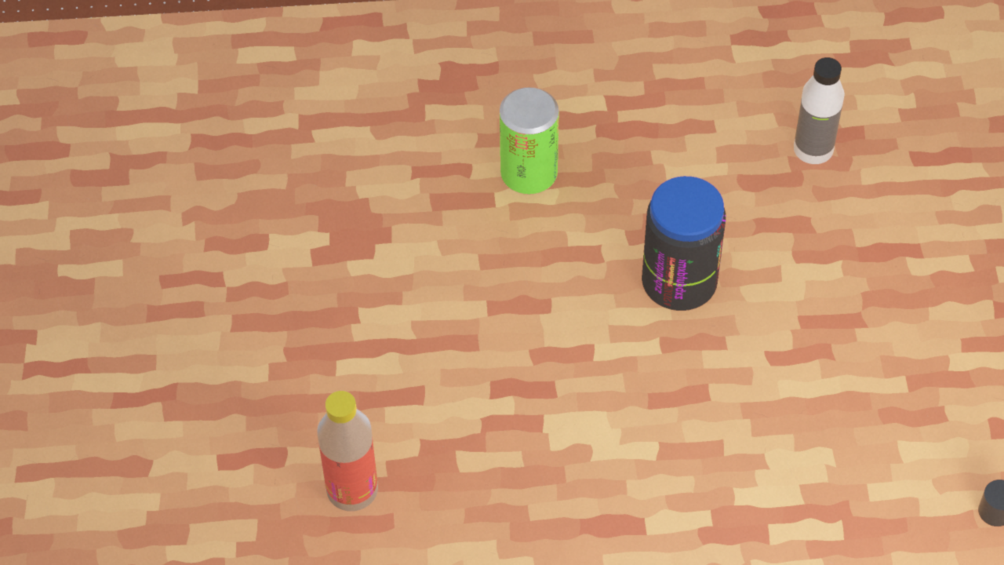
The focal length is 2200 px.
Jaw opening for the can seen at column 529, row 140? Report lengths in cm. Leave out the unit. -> 7
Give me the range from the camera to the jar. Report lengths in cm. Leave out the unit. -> 233
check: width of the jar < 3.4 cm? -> no
